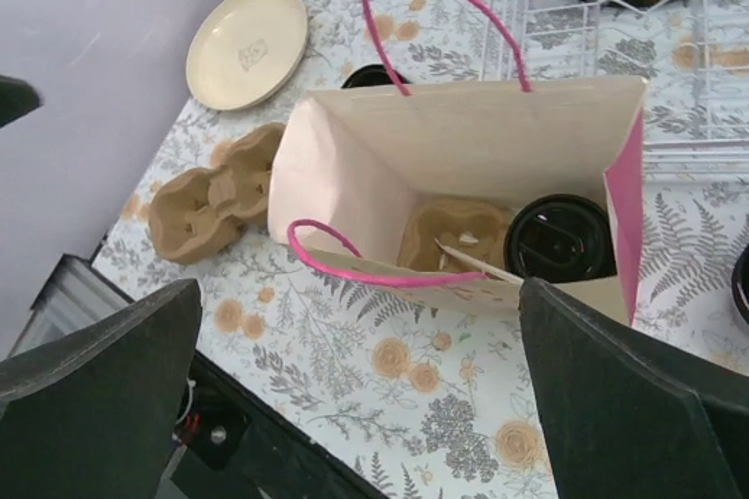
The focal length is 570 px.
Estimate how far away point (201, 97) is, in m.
0.79
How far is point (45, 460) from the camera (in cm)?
7.8
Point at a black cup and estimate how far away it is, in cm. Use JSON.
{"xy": [557, 242], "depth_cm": 43.6}
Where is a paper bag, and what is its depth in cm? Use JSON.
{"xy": [367, 152], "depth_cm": 45.3}
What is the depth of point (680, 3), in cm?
57.1
